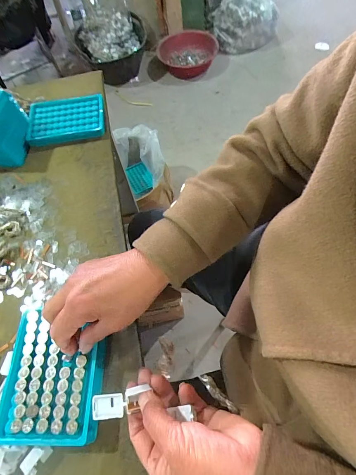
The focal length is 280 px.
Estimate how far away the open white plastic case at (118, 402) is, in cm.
25.7
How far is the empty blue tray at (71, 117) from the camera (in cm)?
50.5
